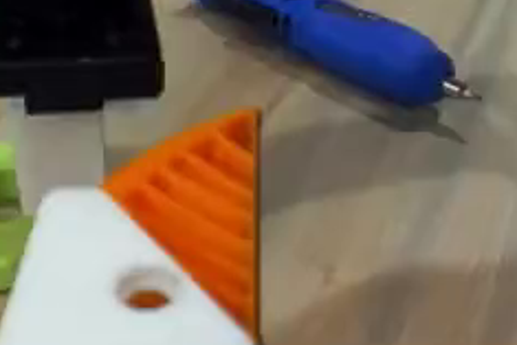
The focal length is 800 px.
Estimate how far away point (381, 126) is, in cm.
47.3
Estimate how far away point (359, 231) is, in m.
0.399
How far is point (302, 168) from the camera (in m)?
0.437
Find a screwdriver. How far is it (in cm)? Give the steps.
Position in the image: (372, 51)
Endpoints: (318, 65), (346, 3)
Apparent size = sqrt((346 - 318)^2 + (65 - 3)^2) = 68 px
Physical size: about 4.3 cm
Depth = focal length * physical size / apparent size = 800 * 4.3 / 68 = 50.6 cm
